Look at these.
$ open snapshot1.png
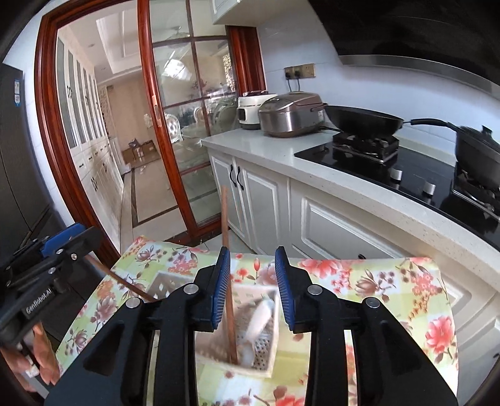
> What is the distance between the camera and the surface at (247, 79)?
about 127.4 centimeters
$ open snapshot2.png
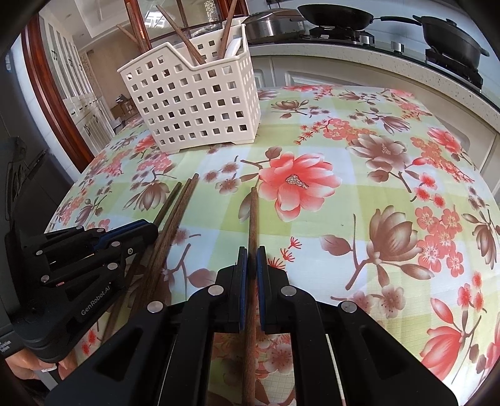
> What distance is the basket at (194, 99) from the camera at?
about 18.8 centimeters
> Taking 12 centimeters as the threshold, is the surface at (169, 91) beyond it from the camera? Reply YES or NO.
YES
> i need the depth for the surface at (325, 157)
about 18.9 centimeters
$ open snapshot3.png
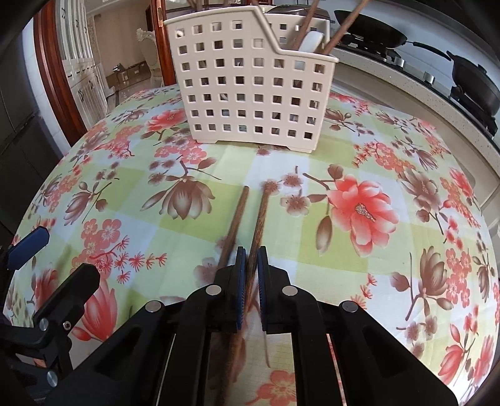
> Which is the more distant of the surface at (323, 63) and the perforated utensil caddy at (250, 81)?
the perforated utensil caddy at (250, 81)
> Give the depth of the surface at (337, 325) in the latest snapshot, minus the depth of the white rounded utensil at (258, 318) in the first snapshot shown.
-11.5 centimeters
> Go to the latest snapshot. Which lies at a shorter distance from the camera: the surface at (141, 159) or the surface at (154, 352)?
the surface at (154, 352)
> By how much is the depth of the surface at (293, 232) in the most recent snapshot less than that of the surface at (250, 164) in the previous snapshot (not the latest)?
5.9 centimeters
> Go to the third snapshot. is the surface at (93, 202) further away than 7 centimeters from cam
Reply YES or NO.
YES
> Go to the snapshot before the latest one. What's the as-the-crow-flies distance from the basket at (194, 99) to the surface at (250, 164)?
about 10.0 centimeters
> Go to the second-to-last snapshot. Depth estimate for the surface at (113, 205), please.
about 21.7 centimeters
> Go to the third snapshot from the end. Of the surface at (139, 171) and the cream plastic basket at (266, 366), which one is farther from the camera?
the surface at (139, 171)
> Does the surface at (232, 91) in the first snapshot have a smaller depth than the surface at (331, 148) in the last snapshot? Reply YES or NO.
NO
